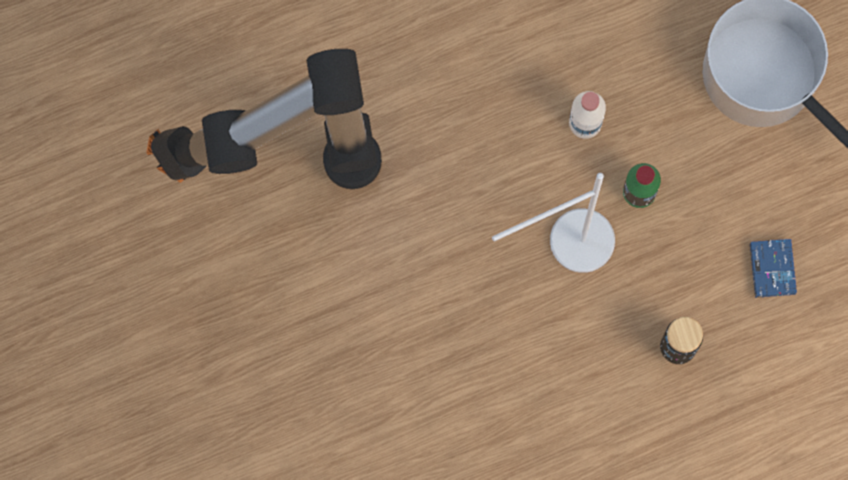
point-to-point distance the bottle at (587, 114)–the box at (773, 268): 41 cm
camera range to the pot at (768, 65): 436 cm
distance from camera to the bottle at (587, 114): 422 cm
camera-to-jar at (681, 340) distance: 414 cm
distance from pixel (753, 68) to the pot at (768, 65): 3 cm
